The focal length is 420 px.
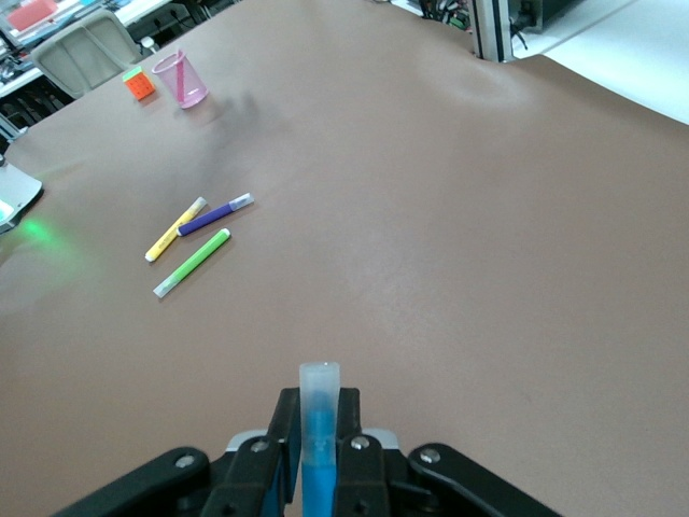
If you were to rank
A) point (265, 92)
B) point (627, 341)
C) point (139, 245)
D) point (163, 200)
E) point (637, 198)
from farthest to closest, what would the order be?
point (265, 92), point (163, 200), point (139, 245), point (637, 198), point (627, 341)

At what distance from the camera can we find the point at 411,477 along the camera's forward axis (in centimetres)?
10.8

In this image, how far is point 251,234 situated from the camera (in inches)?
23.15

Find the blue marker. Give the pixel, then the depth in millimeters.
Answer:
(318,432), 142 millimeters

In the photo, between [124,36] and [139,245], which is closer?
[139,245]

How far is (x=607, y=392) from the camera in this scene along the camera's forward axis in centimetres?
30.7

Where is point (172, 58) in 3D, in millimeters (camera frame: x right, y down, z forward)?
(-418, -483, 990)

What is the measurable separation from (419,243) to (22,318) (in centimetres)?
66.0

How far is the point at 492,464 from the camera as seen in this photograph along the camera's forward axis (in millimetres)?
305

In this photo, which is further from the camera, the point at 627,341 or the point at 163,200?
the point at 163,200

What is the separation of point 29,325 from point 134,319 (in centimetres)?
23.0

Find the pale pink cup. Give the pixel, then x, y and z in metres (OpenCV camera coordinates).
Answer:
(182, 78), at (-0.382, -0.423, 0.960)

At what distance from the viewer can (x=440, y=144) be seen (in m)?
0.56

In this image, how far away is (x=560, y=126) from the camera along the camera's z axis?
495 mm

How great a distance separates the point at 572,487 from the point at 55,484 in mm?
498

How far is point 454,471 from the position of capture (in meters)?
0.10

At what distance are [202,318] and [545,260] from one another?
15.51 inches

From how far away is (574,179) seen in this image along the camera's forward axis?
44.0 cm

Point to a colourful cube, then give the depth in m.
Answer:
[137, 82], 1.168 m

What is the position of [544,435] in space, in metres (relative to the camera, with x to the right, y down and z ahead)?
(0.145, 0.129, 0.305)
